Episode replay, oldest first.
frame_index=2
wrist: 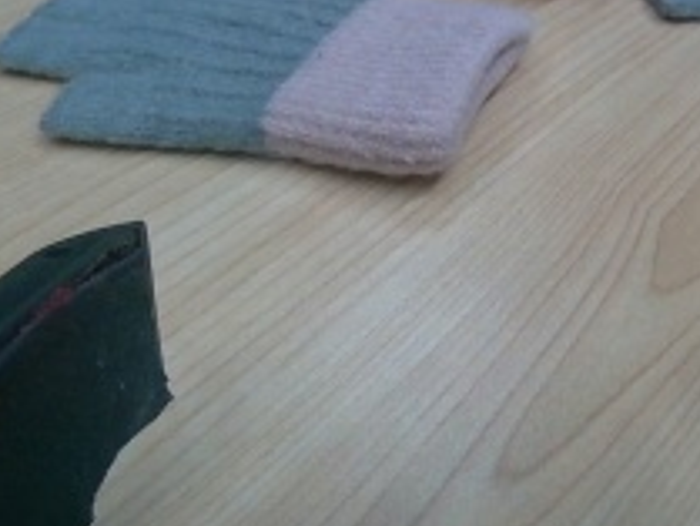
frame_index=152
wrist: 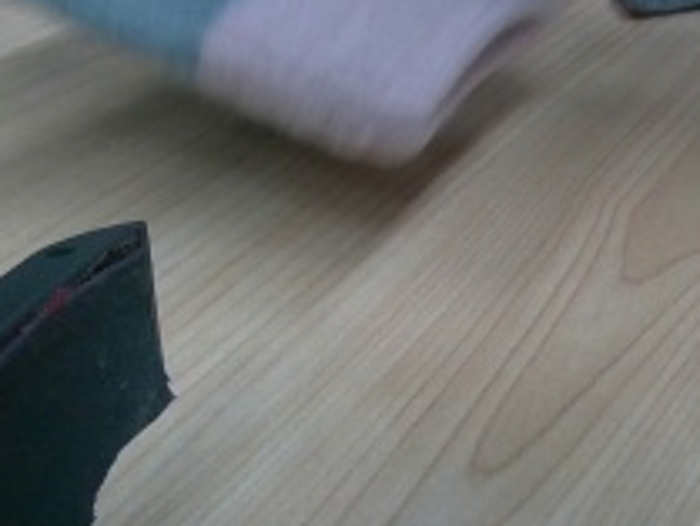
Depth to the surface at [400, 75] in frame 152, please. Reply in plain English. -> Seen from the camera, the surface at [400, 75] in frame 152 lies at a depth of 160 mm.
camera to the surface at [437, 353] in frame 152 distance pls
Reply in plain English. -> The surface at [437, 353] in frame 152 is at a depth of 154 mm.
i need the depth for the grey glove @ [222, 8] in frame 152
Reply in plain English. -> The distance from the camera to the grey glove @ [222, 8] in frame 152 is 169 mm.
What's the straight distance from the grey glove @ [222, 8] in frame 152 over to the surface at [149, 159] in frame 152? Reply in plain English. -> The Euclidean distance from the grey glove @ [222, 8] in frame 152 to the surface at [149, 159] in frame 152 measures 62 mm.
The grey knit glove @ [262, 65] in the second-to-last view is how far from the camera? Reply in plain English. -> Measured from the camera, the grey knit glove @ [262, 65] in the second-to-last view is 213 mm away.
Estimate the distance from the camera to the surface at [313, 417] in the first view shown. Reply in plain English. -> In camera coordinates, the surface at [313, 417] in the first view shown has a depth of 144 mm.
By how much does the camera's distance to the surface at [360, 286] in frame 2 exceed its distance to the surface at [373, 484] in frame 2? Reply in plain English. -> The additional distance from the camera to the surface at [360, 286] in frame 2, beyond the surface at [373, 484] in frame 2, is 33 mm.
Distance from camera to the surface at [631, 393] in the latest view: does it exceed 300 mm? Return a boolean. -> false
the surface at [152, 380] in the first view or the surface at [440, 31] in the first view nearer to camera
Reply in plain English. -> Of the surface at [152, 380] in the first view and the surface at [440, 31] in the first view, the one in front from the camera's view is the surface at [152, 380] in the first view.
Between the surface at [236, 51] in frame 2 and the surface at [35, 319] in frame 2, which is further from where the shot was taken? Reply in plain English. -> Of the surface at [35, 319] in frame 2 and the surface at [236, 51] in frame 2, the one with the larger depth is the surface at [236, 51] in frame 2.
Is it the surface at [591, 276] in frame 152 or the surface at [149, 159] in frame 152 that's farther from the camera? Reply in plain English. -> Between the surface at [591, 276] in frame 152 and the surface at [149, 159] in frame 152, the object deeper in the scene is the surface at [149, 159] in frame 152.
